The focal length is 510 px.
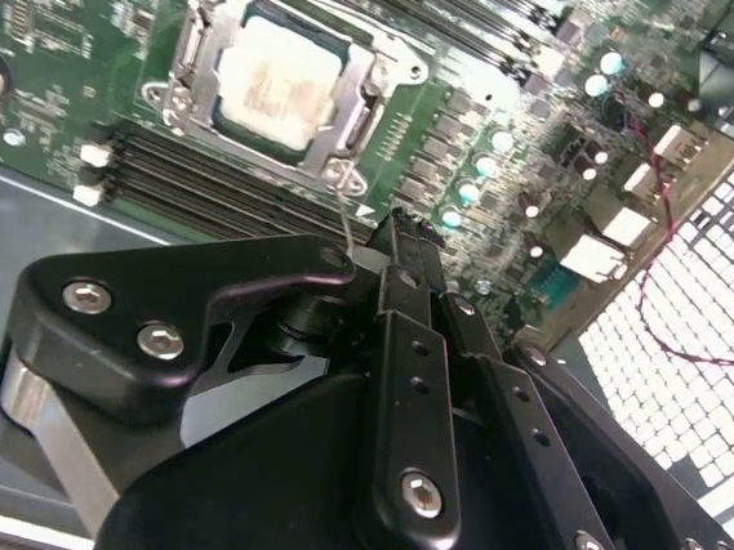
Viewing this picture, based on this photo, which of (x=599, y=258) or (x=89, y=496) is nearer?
(x=89, y=496)

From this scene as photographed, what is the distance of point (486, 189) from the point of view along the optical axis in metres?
0.23

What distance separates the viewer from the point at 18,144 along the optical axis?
226 mm

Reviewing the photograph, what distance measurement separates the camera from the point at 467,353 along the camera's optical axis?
105 millimetres

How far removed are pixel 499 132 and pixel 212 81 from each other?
11.8 cm

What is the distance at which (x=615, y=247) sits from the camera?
0.22 metres

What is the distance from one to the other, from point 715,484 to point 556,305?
113 millimetres

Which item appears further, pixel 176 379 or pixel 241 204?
pixel 241 204

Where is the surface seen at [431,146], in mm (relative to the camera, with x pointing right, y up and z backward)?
(27, 54, -215)

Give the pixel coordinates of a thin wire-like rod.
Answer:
[345, 215]

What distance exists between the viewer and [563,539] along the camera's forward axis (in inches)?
2.53

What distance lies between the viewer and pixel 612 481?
0.305 feet

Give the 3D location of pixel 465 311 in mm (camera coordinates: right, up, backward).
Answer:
(24, -9, -128)

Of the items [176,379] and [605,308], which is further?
[605,308]

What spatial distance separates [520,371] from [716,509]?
95 mm

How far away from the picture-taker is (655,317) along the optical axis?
0.19 meters

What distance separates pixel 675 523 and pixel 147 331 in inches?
3.38

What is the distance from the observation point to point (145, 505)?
0.05 meters
